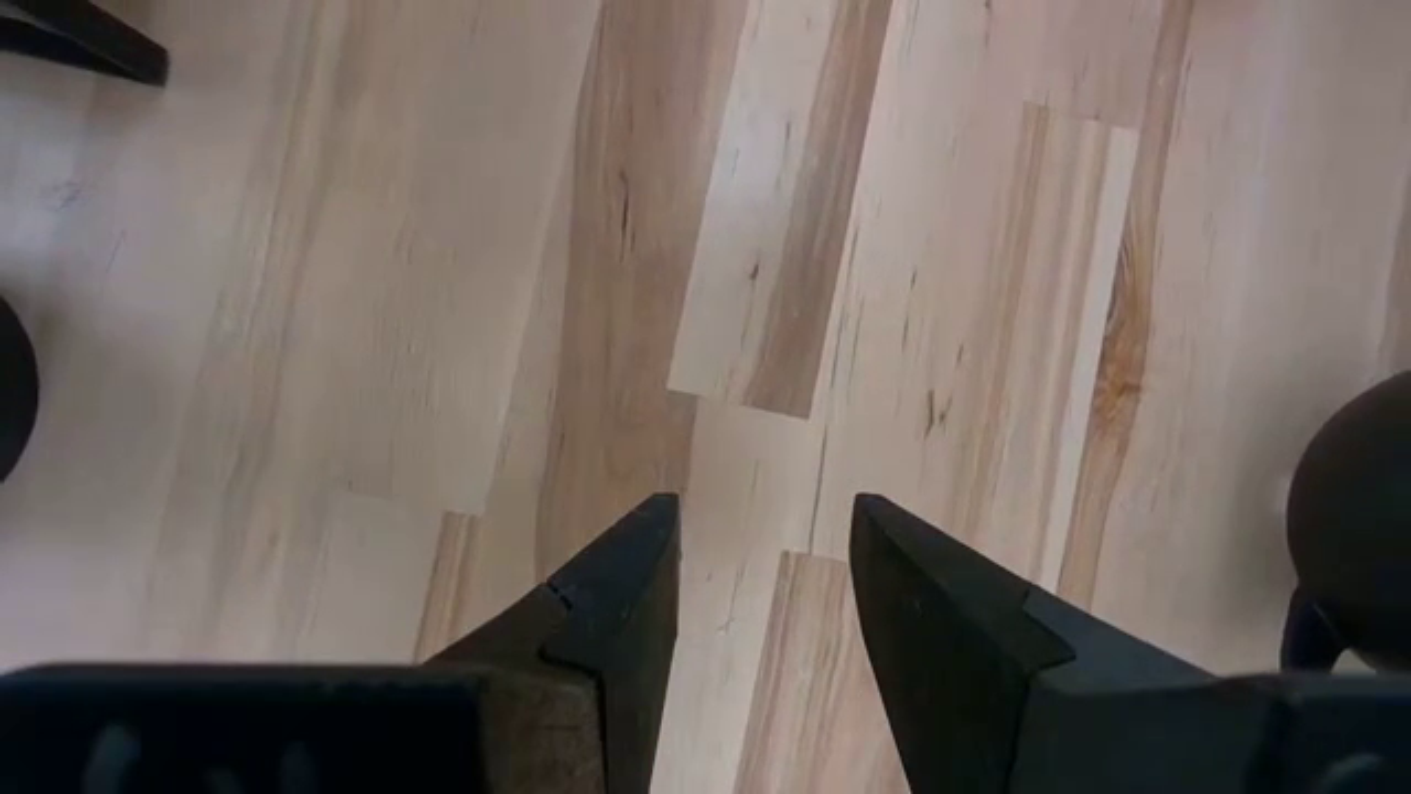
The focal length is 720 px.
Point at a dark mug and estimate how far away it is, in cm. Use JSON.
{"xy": [1350, 495], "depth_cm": 19.1}
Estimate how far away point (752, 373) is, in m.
0.22
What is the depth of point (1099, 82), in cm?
22.8
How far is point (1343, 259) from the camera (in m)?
0.23
